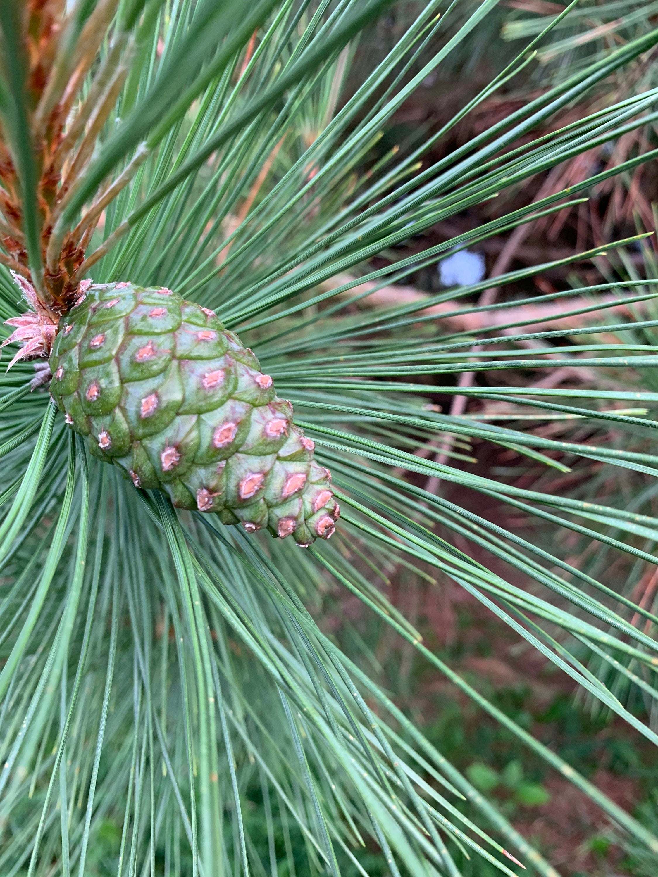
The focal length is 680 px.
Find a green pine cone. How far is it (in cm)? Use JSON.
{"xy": [187, 412], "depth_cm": 12.8}
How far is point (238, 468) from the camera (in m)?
0.130
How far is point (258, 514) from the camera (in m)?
0.133
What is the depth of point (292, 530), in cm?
13.4
